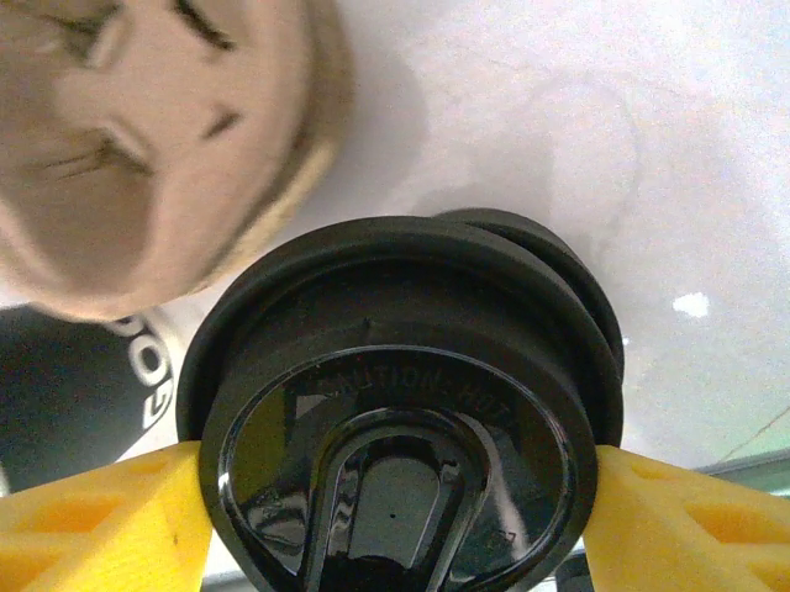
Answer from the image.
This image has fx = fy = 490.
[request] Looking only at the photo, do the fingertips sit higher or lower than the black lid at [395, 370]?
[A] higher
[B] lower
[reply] B
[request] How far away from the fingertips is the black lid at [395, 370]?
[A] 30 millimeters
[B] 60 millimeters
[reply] A
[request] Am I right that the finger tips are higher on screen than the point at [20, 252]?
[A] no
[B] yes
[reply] A
